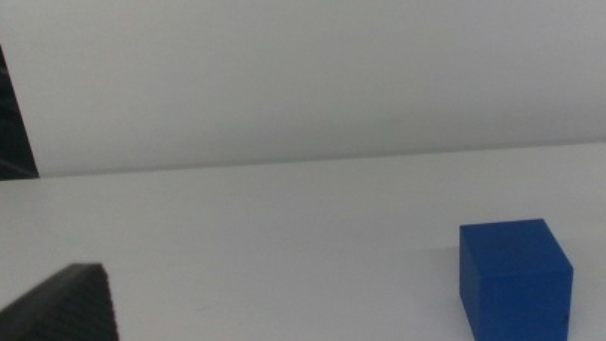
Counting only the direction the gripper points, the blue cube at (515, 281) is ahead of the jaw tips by 20.0 cm.
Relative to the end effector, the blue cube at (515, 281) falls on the right.
